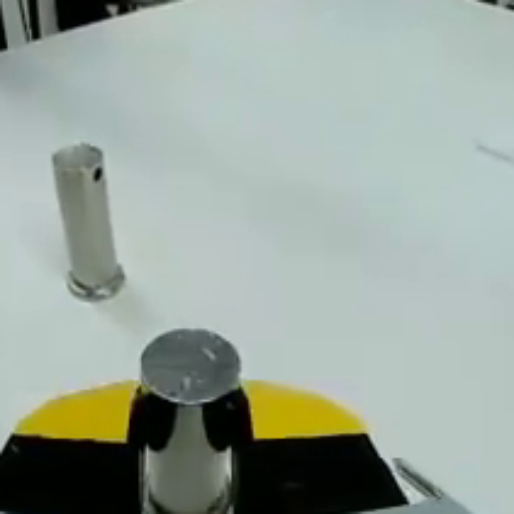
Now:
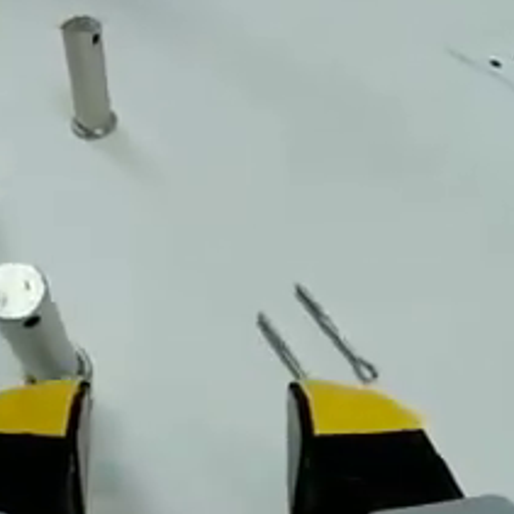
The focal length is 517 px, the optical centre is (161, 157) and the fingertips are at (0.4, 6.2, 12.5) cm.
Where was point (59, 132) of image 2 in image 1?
[53, 292]
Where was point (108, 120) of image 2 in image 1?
[115, 277]
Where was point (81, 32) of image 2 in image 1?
[79, 167]
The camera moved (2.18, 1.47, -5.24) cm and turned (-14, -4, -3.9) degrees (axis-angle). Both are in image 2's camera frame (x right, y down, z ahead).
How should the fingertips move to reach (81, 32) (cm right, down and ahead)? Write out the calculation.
Match in image 1: (79, 167)
Lens distortion: small
Without the rotation = (79, 167) rotated by (14, 4, 3.9) degrees = (118, 35)
Disparity in x = 118 - 81 = 37 px
Pixels from centre = 118 - 161 = -43 px
Depth = (focal length * move right - pixels from centre * move ahead) / disparity = (517 * 2.18 - (-43) * (-5.24)) / 37 = (1127.06 - 225.32) / 37 = 901.74 / 37 = 24.4 cm
Right of the camera ~ -3.9 cm
Down from the camera ~ -6.1 cm
From the fingertips = (right, down, depth) - fingertips = (-3.9, -6.1, 24.4) - (0.4, 6.2, 12.5) = (-4.3, -12.3, 11.9) cm
Would closing now pinch that exact spot? no
